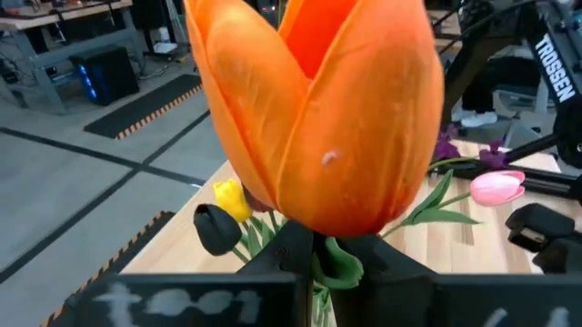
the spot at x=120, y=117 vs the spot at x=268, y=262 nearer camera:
the spot at x=268, y=262
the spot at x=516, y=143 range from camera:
2.2 metres
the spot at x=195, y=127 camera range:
2.7 metres
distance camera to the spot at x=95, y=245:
1.6 metres
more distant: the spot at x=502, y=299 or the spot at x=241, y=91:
the spot at x=241, y=91
